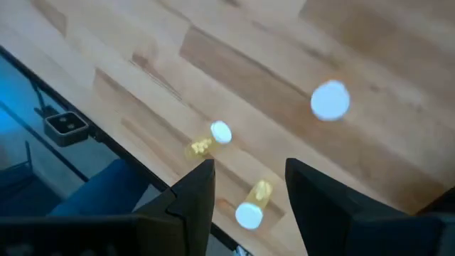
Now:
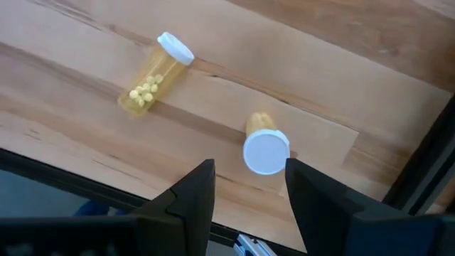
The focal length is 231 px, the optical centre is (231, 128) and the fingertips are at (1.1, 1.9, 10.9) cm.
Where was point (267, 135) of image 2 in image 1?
[250, 209]
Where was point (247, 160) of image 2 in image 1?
[237, 216]
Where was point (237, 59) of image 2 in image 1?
[258, 145]
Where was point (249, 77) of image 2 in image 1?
[263, 157]
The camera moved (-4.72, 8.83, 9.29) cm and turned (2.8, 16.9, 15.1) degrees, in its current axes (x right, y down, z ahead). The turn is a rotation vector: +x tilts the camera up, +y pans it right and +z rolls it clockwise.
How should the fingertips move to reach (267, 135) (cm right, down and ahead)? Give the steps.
Match in image 1: (250, 209)
Lens distortion: small
Corrected for the turn = (250, 209) rotated by (-2.8, -16.9, -15.1) degrees = (204, 223)
Shift in y = 223 - 135 = 88 px
Pixels from centre = 223 - 128 = 95 px
Depth = (focal length × move down - pixels from centre × move ahead) / shift = (231 × 8.83 - 95 × 9.29) / 88 = (2039.73 - 882.55) / 88 = 1157.18 / 88 = 13.1 cm
Right of the camera = (x - centre x) × depth / focal length = (267 - 231) × 13.1 / 231 = 2.0 cm
Down from the camera = (y - centre y) × depth / focal length = (135 - 128) × 13.1 / 231 = 0.4 cm
From the fingertips = (right, down, depth) - fingertips = (2.0, 0.4, 13.1) - (1.1, 1.9, 10.9) = (0.9, -1.5, 2.2) cm
Is that point where the fingertips would close? no
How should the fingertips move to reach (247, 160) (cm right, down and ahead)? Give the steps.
Match in image 1: (237, 216)
Lens distortion: small
Corrected for the turn = (237, 216) rotated by (-2.8, -16.9, -15.1) degrees = (193, 236)
Shift in y = 236 - 160 = 76 px
Pixels from centre = 236 - 128 = 108 px
Depth = (focal length × move down - pixels from centre × move ahead) / shift = (231 × 8.83 - 108 × 9.29) / 76 = (2039.73 - 1003.32) / 76 = 1036.41 / 76 = 13.6 cm
Right of the camera = (x - centre x) × depth / focal length = (247 - 231) × 13.6 / 231 = 0.9 cm
Down from the camera = (y - centre y) × depth / focal length = (160 - 128) × 13.6 / 231 = 1.9 cm
From the fingertips = (right, down, depth) - fingertips = (0.9, 1.9, 13.6) - (1.1, 1.9, 10.9) = (-0.2, 0.0, 2.7) cm
Is that point where the fingertips would close? no
